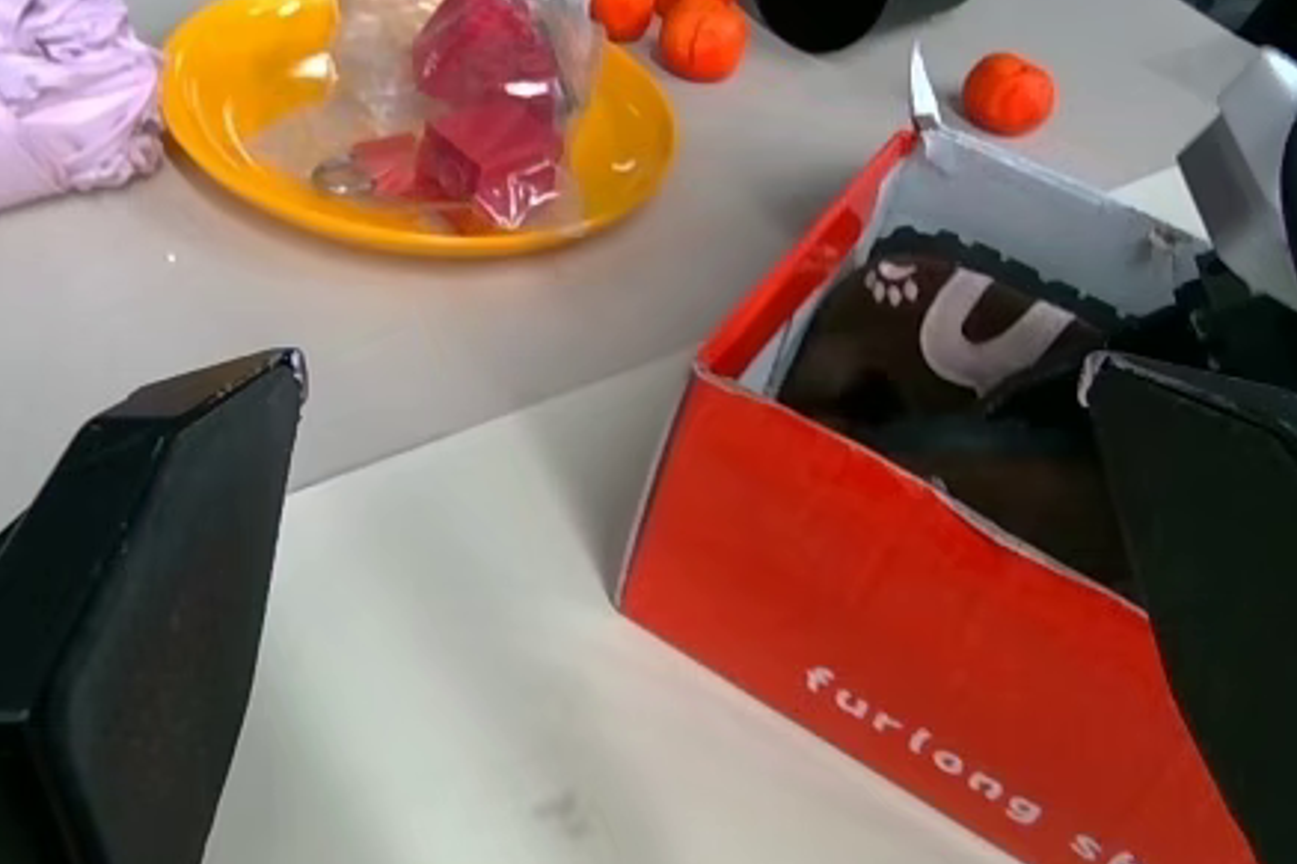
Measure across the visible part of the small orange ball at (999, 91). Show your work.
Real span ≈ 4.2 cm
Opposite edges: (968, 76), (1048, 116)
Apparent span = √((1048 − 968)² + (116 − 76)²) = 89 px
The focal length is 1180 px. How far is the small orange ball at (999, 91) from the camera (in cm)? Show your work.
Depth = focal length × real span / apparent span = 1180 × 4.2 / 89 = 55.7 cm
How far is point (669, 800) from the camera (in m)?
0.26
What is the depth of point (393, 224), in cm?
39.1
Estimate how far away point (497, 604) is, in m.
0.29
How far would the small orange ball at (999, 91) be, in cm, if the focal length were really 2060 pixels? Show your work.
Depth = focal length × real span / apparent span = 2060 × 4.2 / 89 = 97.2 cm
